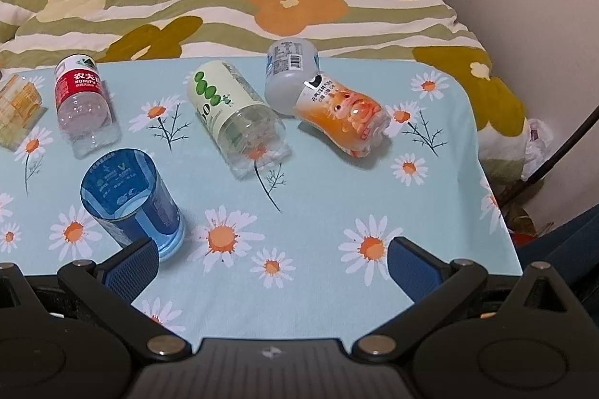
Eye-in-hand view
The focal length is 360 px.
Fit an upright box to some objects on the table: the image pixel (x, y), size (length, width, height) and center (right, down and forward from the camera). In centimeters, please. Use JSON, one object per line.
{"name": "white plastic bottle", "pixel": [247, 132], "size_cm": [9.8, 7.4, 6.1], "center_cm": [-6.1, -8.6, 34.7]}

